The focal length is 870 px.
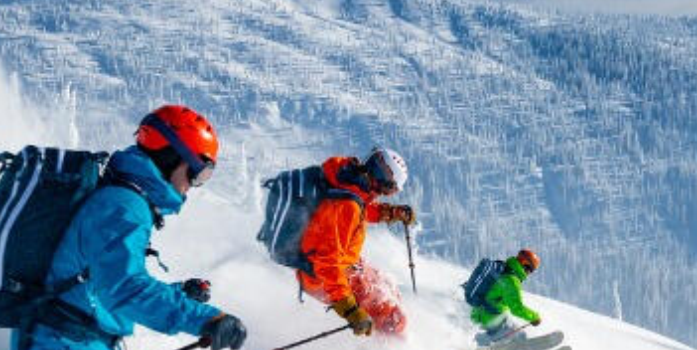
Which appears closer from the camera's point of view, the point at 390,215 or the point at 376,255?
the point at 390,215

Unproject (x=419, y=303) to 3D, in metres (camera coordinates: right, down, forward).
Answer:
(1.03, 1.84, 12.45)

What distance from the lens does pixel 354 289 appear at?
31.1ft

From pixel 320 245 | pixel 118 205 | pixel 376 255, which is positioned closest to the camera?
pixel 118 205

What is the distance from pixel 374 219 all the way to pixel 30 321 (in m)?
5.74

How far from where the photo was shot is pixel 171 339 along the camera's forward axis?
8.21 m

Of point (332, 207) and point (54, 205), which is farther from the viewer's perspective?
point (332, 207)

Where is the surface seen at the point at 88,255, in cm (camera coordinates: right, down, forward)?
(-137, 43, 495)

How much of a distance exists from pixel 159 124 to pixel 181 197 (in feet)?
1.43

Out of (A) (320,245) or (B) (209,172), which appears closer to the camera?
(B) (209,172)

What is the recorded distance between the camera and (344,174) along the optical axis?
9.05 meters

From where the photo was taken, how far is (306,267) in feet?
28.9

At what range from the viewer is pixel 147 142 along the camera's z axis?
5161 millimetres

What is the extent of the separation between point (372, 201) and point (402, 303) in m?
1.29

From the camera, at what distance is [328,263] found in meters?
8.33

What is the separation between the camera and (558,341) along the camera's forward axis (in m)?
12.9

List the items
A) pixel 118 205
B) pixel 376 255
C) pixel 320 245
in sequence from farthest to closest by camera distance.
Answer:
pixel 376 255 > pixel 320 245 > pixel 118 205

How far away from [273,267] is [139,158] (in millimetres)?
5801

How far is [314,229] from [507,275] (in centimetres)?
501

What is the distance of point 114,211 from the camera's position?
16.0 feet

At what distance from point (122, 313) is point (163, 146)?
3.11ft

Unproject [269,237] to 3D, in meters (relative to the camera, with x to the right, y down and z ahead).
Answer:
(-0.79, 0.64, 9.15)

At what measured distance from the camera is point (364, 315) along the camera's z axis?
7472mm
